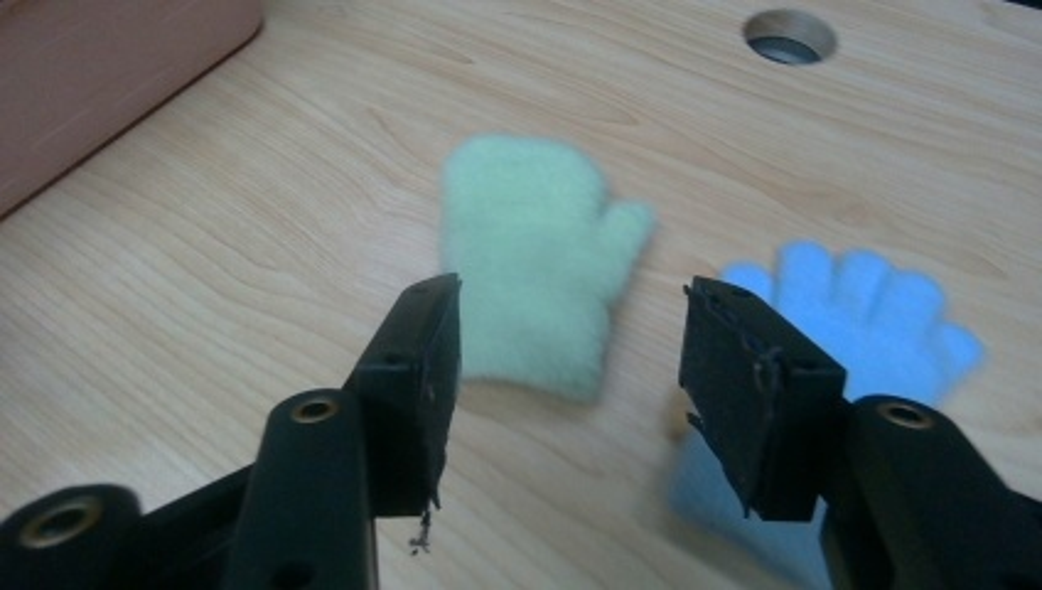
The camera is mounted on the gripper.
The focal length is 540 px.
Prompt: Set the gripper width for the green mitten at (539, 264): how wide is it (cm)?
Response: 7.4 centimeters

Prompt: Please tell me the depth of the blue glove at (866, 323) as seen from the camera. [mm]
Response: 191 millimeters

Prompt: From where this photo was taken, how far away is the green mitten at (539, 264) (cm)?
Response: 19.9 centimeters

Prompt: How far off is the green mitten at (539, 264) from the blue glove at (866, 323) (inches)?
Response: 4.7 inches

